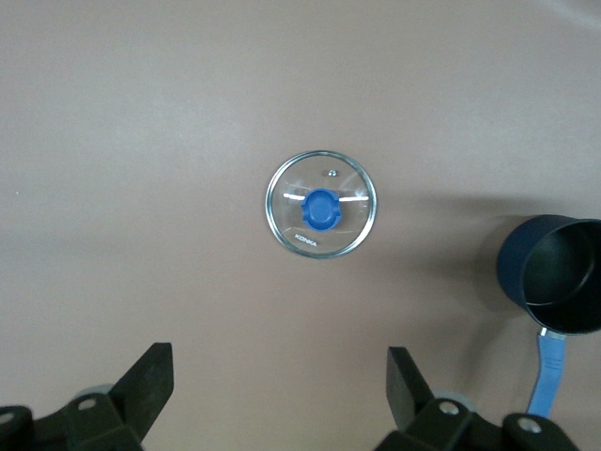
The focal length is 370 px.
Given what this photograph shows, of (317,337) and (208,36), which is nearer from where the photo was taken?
(208,36)

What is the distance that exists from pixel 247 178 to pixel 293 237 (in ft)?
0.391

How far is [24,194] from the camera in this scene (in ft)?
1.928

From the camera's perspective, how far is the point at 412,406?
11.7 centimetres

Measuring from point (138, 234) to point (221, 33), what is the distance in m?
0.340

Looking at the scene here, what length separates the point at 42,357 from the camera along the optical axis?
0.638 metres

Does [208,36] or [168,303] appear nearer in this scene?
[208,36]

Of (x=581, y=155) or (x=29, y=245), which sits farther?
(x=29, y=245)

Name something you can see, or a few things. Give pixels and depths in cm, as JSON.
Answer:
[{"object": "pot", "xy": [556, 274], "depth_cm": 58.4}, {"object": "lid", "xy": [323, 204], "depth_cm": 52.3}]

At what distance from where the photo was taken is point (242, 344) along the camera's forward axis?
0.626 meters

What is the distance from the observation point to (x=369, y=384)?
63.4 cm

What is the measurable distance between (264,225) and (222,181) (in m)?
0.096

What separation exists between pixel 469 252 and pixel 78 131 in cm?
65.2

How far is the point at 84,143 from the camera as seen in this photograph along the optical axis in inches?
22.49

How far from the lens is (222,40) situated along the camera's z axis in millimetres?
541

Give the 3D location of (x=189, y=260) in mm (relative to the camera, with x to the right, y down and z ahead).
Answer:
(-189, 52, 602)

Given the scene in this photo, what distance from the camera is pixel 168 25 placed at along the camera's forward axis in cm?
53.8

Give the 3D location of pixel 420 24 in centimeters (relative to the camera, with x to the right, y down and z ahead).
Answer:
(17.2, -30.1, 53.1)
